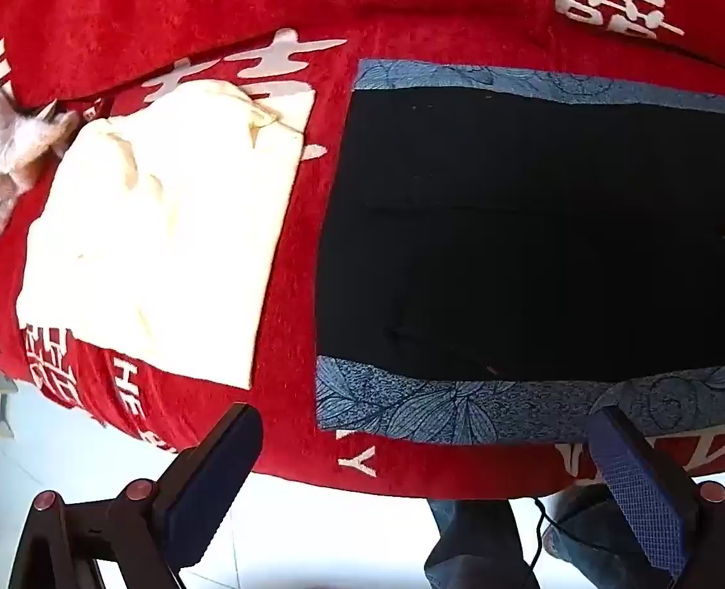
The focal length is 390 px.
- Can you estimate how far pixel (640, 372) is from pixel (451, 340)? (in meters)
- About 0.109 m.
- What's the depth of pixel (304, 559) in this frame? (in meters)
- Approximately 0.636 m.
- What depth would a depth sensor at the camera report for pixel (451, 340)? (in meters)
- It's roughly 0.194 m from the lens.
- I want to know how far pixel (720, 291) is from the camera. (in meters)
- Roughly 0.163 m.
